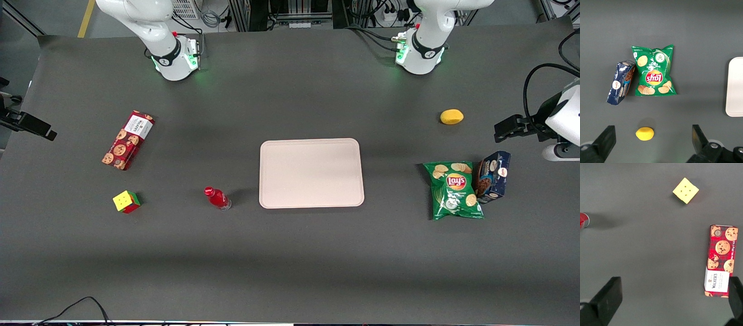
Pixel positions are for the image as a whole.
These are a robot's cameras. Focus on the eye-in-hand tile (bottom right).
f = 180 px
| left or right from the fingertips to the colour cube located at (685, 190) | Right. |
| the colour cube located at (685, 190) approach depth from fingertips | 40 centimeters. |
